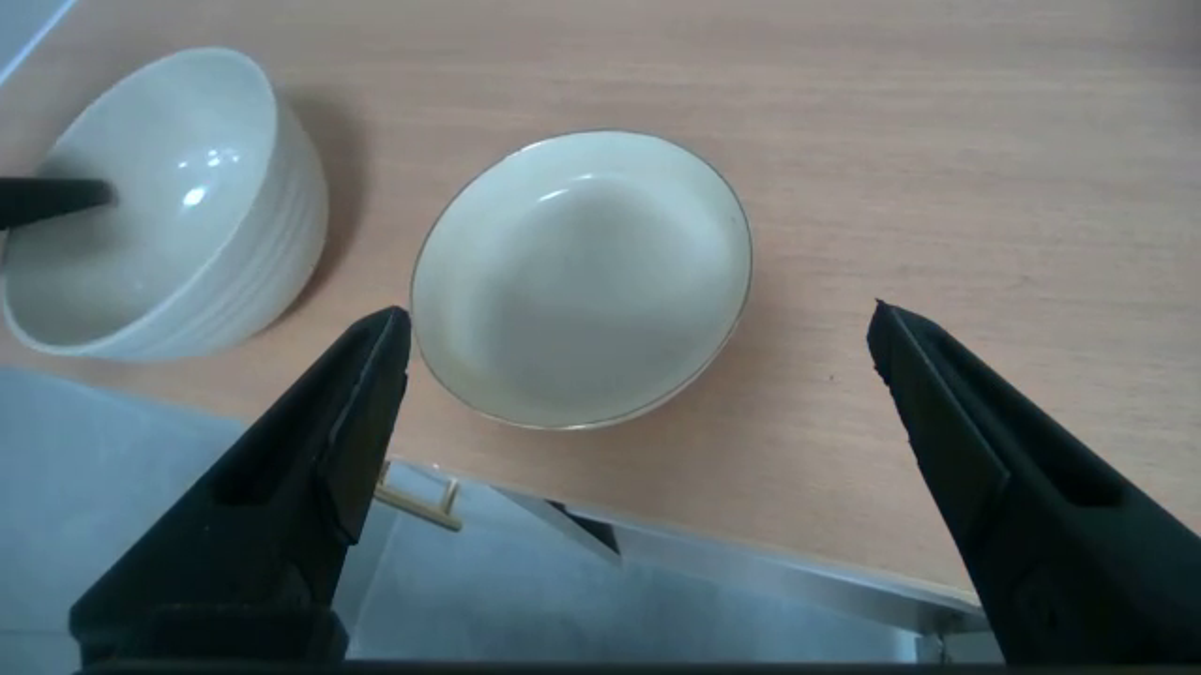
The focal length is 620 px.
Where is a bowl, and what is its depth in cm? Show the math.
Pixel: (582, 272)
Opposite edges: (413, 280), (749, 280)
Span in the image = 749 - 413 = 336 px
Actual span ≈ 14.5 cm
Distance = focal length * actual span / span in the image = 620 * 14.5 / 336 = 26.8 cm
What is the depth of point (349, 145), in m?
0.362
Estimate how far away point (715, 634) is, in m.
0.902
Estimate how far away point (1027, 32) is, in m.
0.304
